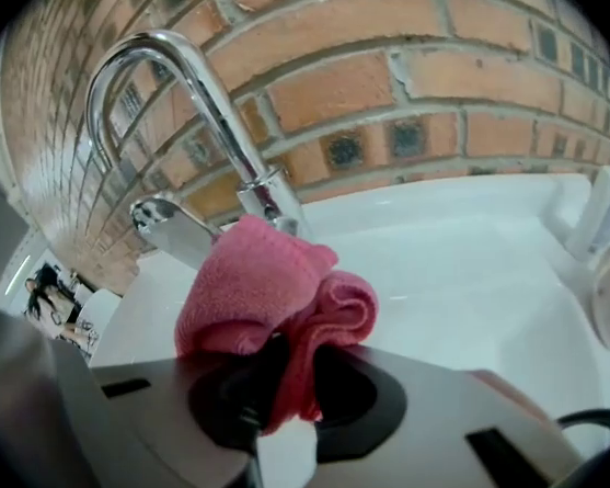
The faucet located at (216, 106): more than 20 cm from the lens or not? no
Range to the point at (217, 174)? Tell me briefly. In this image, the depth of the point at (217, 174) is roughly 19 cm.
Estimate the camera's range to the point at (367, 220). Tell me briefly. The estimated depth of the point at (367, 220) from the camera is 17 cm.
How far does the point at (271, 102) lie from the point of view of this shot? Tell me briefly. The point at (271, 102) has a depth from the camera of 13 cm.
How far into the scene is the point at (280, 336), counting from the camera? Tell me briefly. Seen from the camera, the point at (280, 336) lies at a depth of 9 cm.
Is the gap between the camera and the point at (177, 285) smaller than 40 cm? yes
